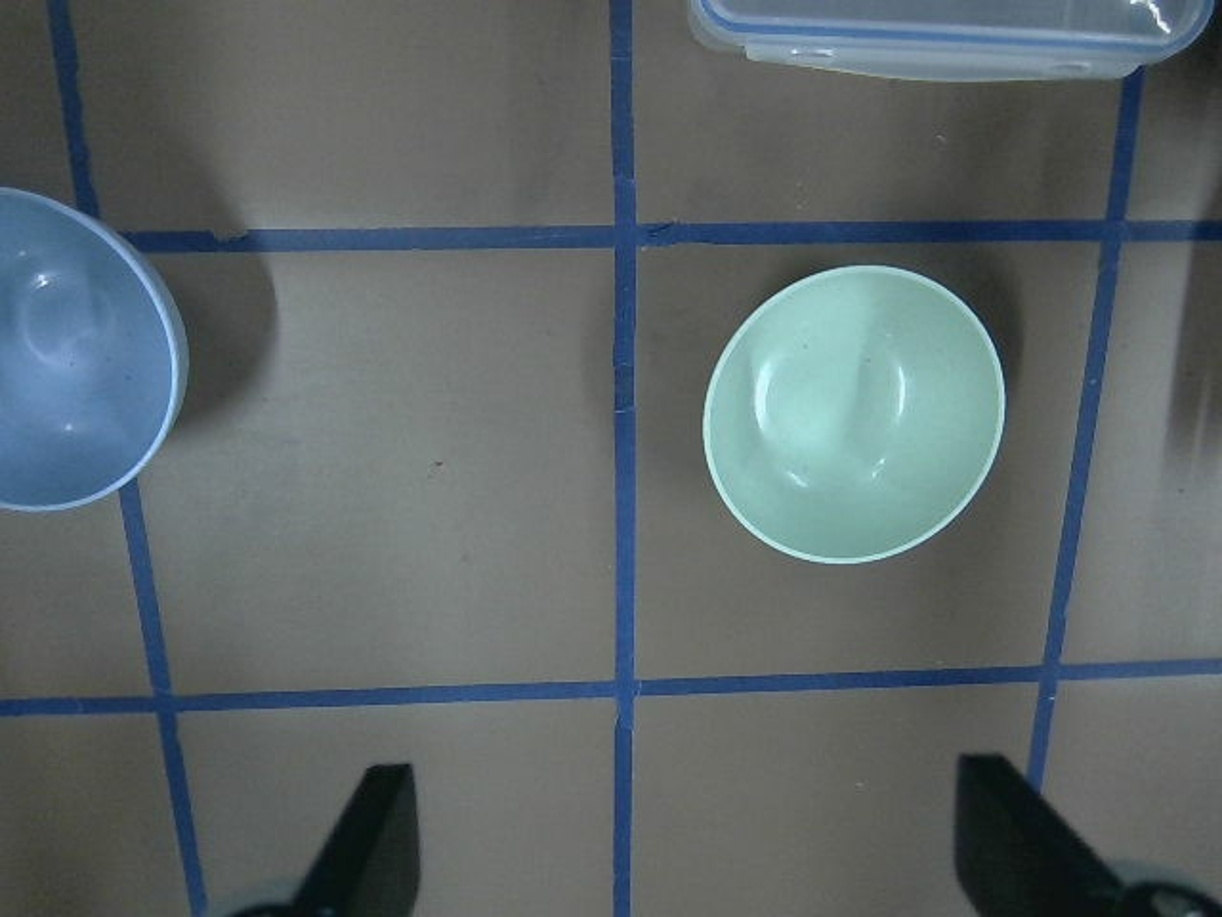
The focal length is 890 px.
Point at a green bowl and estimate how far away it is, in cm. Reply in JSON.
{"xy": [854, 405], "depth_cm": 44.5}
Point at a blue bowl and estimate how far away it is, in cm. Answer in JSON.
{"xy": [90, 325], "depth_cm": 40.7}
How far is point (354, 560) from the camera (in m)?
0.457
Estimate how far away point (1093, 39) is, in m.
0.330
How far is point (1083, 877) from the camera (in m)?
0.110
